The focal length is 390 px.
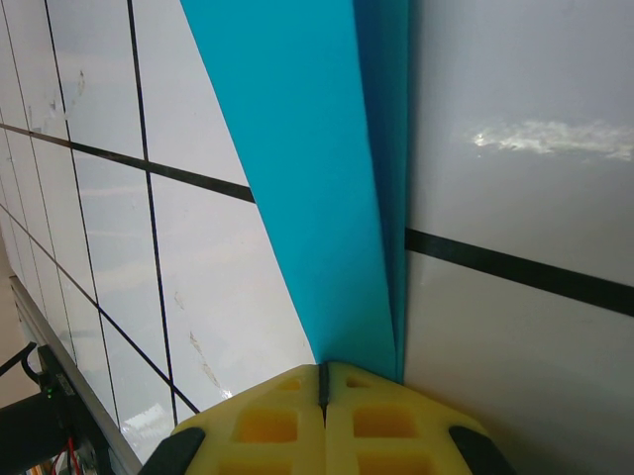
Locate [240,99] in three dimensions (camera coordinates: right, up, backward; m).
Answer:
(-0.015, 0.028, -0.076)

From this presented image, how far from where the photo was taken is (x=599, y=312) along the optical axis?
0.174ft

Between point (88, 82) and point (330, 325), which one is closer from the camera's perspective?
point (330, 325)

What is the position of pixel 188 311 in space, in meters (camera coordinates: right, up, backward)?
(-0.049, -0.027, -0.149)

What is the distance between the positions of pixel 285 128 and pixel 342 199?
17mm

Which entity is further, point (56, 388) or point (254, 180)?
point (56, 388)

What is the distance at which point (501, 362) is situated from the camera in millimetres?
65

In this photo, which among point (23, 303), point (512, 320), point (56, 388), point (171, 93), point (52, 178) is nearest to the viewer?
point (512, 320)

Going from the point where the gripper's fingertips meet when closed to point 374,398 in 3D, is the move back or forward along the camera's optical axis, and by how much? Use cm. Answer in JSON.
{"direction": "back", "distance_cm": 2.1}

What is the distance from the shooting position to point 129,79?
14.3 cm

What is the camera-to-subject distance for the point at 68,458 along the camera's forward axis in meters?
0.362

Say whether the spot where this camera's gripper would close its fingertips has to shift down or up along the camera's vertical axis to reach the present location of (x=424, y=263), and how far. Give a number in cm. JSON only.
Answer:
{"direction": "up", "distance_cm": 3.0}

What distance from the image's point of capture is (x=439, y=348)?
0.073 m

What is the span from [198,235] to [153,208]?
34mm

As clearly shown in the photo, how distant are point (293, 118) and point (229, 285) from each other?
67 millimetres

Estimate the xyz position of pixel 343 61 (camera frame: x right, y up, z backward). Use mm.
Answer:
(4, 28, -61)

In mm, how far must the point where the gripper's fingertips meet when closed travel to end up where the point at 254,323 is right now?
33

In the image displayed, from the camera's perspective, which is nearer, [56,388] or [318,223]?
[318,223]

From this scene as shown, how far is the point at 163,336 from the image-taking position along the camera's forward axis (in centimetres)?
17.4

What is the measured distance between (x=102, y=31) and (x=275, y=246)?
0.127 meters

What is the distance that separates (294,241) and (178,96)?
69mm

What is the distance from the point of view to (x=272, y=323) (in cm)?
11.0

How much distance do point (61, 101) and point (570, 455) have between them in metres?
0.254

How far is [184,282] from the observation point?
5.73 inches

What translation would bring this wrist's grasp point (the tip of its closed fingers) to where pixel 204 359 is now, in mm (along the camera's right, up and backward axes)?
(-45, -10, -55)

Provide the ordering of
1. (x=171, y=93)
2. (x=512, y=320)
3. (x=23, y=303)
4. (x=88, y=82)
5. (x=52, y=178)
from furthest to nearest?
(x=23, y=303), (x=52, y=178), (x=88, y=82), (x=171, y=93), (x=512, y=320)

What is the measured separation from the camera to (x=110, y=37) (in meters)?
0.147
